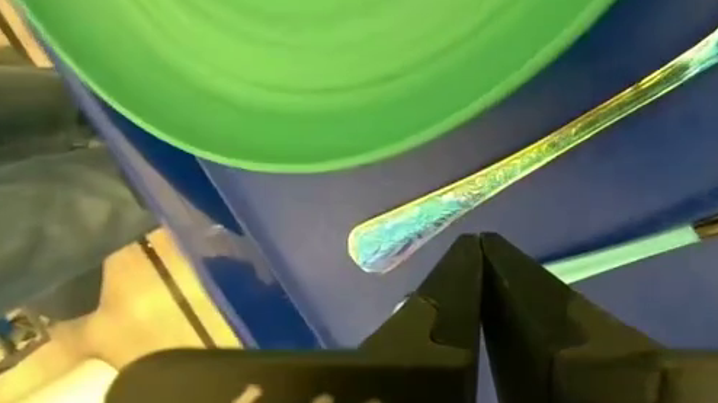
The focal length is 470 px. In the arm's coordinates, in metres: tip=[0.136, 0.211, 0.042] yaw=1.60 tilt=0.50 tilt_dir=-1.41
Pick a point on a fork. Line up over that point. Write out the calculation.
Fork: at (571, 140)
Spot straight below the gripper: (537, 175)
Gap right in the image ≈ 0.009 m
Gap up in the image ≈ 0.013 m
Image right, in the arm's axes = (cos(yaw), sin(yaw)) = (cos(1.60), sin(1.60)) = (-0.029, 1.000)
Image up, in the arm's axes = (-sin(yaw), cos(yaw)) = (-1.000, -0.029)
Move = gap right * image right + gap up * image up = 0.009 * (-0.029, 1.000) + 0.013 * (-1.000, -0.029) = (-0.013, 0.009) m
Goal = tip + move = (0.136, 0.211) + (-0.013, 0.009) = (0.123, 0.220) m
Distance to move = sqrt((-0.013)^2 + 0.009^2) = 0.016 m
Already lined up (within 0.02 m)? 0.016 < 0.02, so yes
